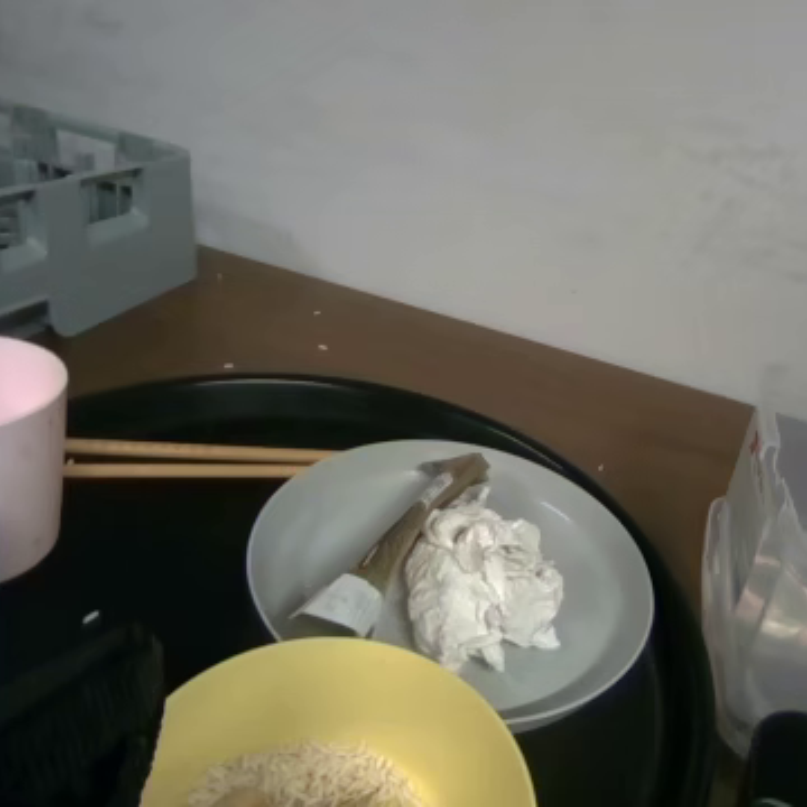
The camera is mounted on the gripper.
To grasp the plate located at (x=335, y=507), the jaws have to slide left.
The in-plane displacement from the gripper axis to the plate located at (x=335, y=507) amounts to 3.5 inches to the left and 5.2 inches down.
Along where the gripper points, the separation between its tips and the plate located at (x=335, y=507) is 9.6 inches.
